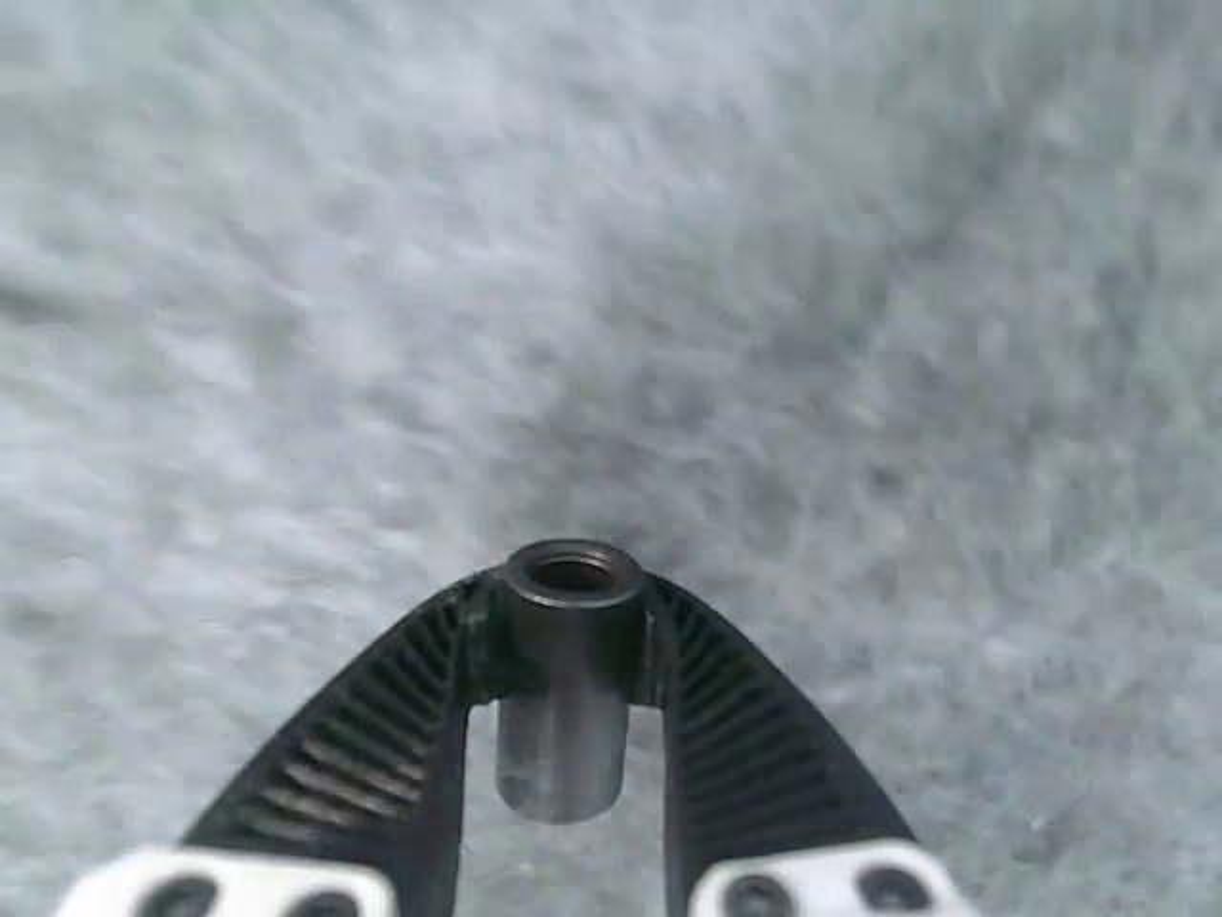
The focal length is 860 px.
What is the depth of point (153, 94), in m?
0.110
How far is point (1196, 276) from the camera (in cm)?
11.6
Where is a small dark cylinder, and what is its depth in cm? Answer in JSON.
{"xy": [569, 619], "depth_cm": 10.8}
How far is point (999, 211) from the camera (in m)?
0.114
